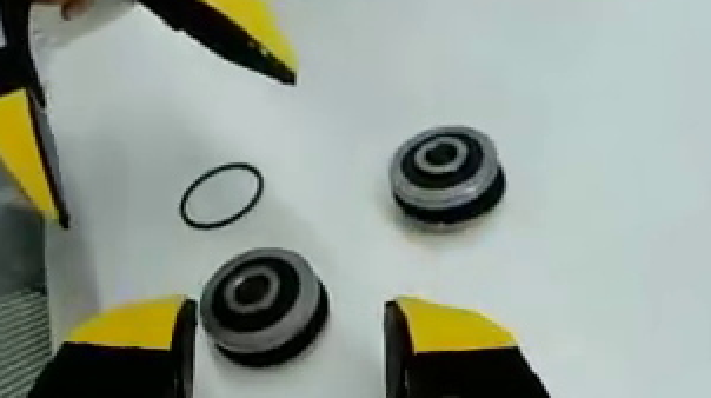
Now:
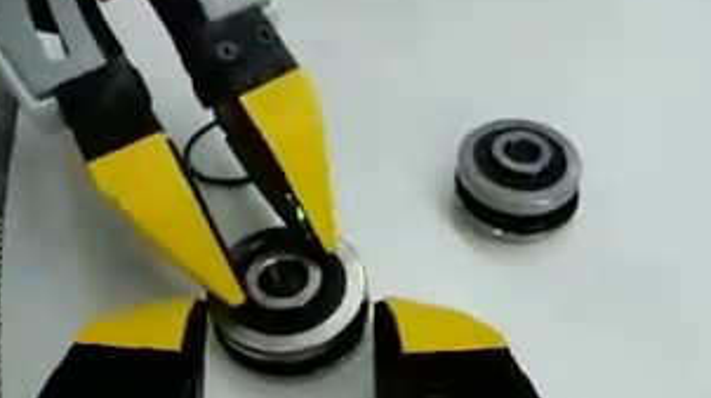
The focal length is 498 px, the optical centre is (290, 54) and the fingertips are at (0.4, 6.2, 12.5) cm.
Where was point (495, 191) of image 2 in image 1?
[422, 193]
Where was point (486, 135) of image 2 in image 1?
[413, 146]
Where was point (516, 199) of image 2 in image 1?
[442, 195]
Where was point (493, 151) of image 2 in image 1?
[416, 160]
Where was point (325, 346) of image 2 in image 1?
[292, 336]
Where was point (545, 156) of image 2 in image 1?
[460, 155]
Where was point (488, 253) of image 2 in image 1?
[429, 243]
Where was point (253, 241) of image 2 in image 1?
[232, 264]
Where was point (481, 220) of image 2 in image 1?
[417, 218]
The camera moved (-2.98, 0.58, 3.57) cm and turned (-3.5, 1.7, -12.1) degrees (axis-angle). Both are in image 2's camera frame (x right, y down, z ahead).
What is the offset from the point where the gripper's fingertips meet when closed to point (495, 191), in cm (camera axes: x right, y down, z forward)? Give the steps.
In image 1: (422, 193)
Lens distortion: too large to triangulate
Depth by eye: about 13.4 cm
Right of the camera: about 6.0 cm
Down from the camera: about 4.1 cm
From the fingertips = (right, down, depth) - fingertips = (6.0, 4.1, 13.4) - (0.4, 6.2, 12.5) = (5.6, -2.1, 0.9) cm
Between the fingers? no
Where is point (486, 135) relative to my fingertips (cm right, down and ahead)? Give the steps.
In image 1: (413, 146)
Lens distortion: small
With the camera's turn undone = (413, 146) rotated by (3.5, -1.7, 12.1) degrees = (378, 136)
Shift in x = 378 - 486 = -108 px
Pixels from centre = 378 - 290 = 88 px
Depth = (focal length * move right - pixels from centre * move ahead) / shift = (498 * (-2.98) - 88 * 3.57) / (-108) = (-1484.04 - 314.16) / (-108) = -1798.2 / (-108) = 16.7 cm
Right of the camera: about 6.9 cm
Down from the camera: about 2.9 cm
From the fingertips = (right, down, depth) - fingertips = (6.9, 2.9, 16.7) - (0.4, 6.2, 12.5) = (6.5, -3.3, 4.2) cm
Between the fingers? no
